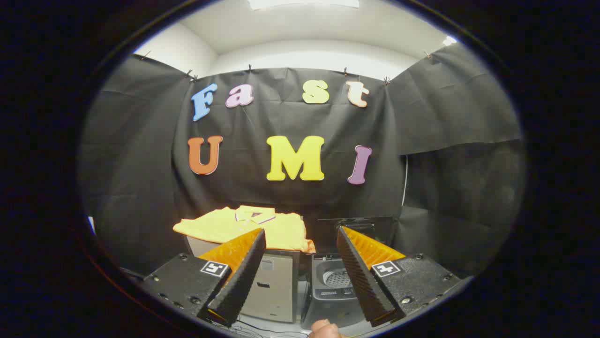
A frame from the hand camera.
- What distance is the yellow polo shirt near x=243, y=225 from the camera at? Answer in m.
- 0.443 m
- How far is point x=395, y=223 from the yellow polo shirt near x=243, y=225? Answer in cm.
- 99.5 cm
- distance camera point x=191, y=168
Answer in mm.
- 920 mm
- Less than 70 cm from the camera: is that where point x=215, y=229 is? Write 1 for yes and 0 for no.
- 1
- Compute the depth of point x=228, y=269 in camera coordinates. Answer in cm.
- 6.3 cm
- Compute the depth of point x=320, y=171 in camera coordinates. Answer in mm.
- 926 mm
